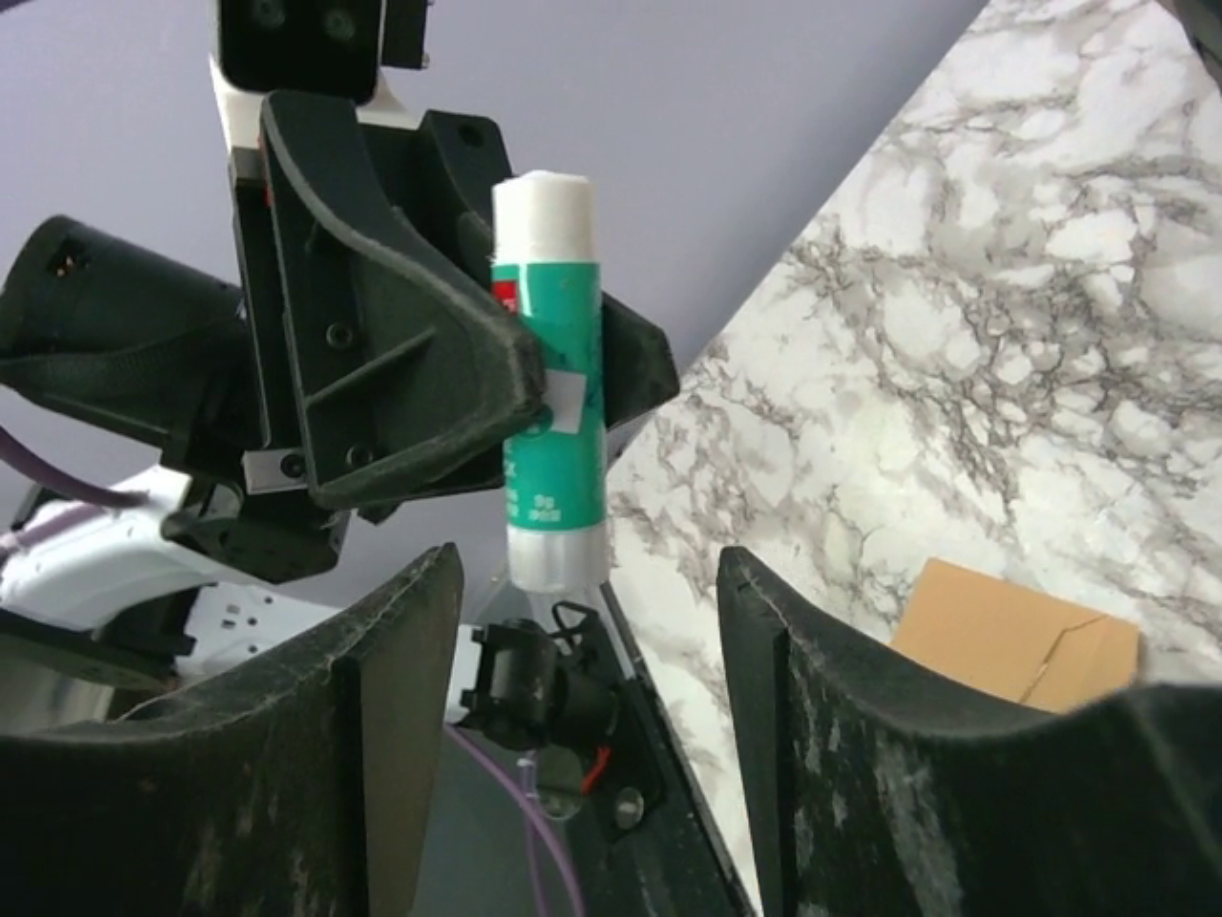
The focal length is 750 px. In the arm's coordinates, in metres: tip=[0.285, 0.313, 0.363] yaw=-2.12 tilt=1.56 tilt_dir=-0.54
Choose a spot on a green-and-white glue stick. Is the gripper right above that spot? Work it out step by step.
Green-and-white glue stick: at (545, 266)
Where the gripper would land: (587, 562)
Offset right in the picture ≈ 0.033 m, after correcting for the viewing angle (in raw pixels, the point is left of the landing spot)
Offset up in the picture ≈ 0.026 m
Picture right, in the arm's axes = (cos(yaw), sin(yaw)) = (cos(-2.12), sin(-2.12)) = (-0.522, -0.853)
Picture up, in the arm's axes = (-sin(yaw), cos(yaw)) = (0.853, -0.522)
Move = offset right * picture right + offset up * picture up = 0.033 * (-0.522, -0.853) + 0.026 * (0.853, -0.522) = (0.005, -0.042) m
Target = tip + move = (0.285, 0.313) + (0.005, -0.042) = (0.290, 0.271) m
Distance to move = sqrt(0.005^2 + (-0.042)^2) = 0.042 m
Lined up (within 0.02 m)? 0.042 >= 0.02, so no
